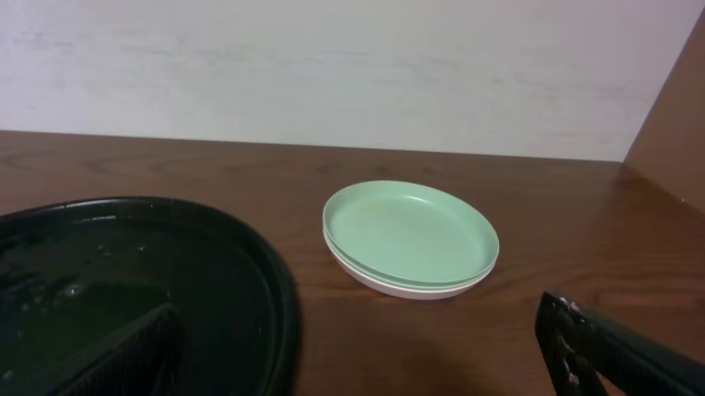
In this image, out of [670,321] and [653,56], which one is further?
[653,56]

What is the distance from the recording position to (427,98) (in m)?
0.578

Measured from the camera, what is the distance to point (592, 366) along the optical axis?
0.243ft

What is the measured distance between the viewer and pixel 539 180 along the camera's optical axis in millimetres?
559

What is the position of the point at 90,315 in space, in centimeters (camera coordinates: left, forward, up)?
(20.6, 28.2, -9.5)

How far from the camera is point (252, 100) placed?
56.3 cm

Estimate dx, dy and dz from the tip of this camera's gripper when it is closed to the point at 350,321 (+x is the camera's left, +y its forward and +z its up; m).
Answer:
(-0.001, 0.204, -0.070)

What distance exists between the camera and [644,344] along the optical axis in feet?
0.208

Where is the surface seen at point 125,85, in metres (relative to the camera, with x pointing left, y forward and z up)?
(0.341, 0.539, 0.170)

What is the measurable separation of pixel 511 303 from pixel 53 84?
686 mm

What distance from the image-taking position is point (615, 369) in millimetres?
66

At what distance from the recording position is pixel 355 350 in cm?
27.6

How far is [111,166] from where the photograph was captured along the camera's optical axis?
49.6cm

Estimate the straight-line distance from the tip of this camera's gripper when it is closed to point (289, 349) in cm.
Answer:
18.3

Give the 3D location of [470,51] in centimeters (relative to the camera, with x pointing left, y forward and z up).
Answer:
(-18.6, 54.3, 22.2)

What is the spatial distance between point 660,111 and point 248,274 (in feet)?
2.280

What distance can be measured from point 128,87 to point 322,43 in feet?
0.995

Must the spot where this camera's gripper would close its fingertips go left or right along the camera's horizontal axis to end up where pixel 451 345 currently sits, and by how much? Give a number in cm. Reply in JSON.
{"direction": "right", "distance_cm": 8.2}

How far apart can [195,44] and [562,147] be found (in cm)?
63.1

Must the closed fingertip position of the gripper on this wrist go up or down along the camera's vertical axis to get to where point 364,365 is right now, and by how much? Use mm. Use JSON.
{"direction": "down", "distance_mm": 91}

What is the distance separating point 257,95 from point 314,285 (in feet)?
1.149

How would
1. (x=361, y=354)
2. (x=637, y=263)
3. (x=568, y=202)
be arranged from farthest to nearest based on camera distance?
(x=568, y=202)
(x=637, y=263)
(x=361, y=354)

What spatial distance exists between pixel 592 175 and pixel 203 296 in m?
0.613

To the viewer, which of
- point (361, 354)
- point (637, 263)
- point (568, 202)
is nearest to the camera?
point (361, 354)

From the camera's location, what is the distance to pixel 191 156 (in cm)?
54.1

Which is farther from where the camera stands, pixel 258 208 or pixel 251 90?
pixel 251 90
